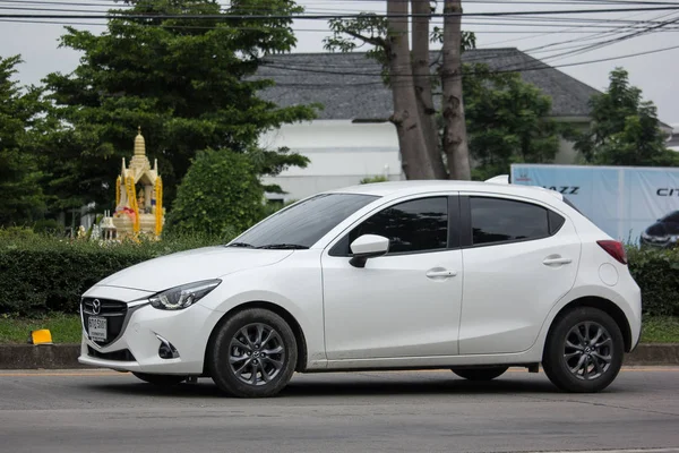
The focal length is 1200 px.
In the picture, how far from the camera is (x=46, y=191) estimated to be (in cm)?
4762

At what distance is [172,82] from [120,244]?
1137 inches

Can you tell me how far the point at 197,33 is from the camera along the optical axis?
140 feet

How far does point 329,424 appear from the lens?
7648mm

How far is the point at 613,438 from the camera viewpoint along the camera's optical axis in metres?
7.38

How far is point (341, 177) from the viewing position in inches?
2477

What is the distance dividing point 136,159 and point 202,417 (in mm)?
26752

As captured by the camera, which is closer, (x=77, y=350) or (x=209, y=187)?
(x=77, y=350)

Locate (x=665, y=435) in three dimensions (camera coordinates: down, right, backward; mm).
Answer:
(1329, 2079, -7609)

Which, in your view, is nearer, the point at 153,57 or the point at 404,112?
the point at 404,112

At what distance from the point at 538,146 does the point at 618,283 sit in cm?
4465

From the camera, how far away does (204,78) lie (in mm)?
42656

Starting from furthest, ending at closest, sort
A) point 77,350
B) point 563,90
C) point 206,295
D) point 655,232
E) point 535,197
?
point 563,90
point 655,232
point 77,350
point 535,197
point 206,295

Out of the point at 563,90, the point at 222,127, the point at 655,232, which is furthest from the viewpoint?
the point at 563,90

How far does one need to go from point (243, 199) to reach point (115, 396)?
1299 cm

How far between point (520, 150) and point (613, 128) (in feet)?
14.5

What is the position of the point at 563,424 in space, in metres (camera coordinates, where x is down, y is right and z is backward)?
(1.31, 1.49, -7.96)

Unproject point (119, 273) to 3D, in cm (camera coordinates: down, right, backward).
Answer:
(36, -167, -909)

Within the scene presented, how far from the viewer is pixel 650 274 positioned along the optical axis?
607 inches

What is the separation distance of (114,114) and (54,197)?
5.93m

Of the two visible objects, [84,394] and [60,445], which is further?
[84,394]

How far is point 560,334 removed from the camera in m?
9.60

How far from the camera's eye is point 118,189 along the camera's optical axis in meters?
33.9
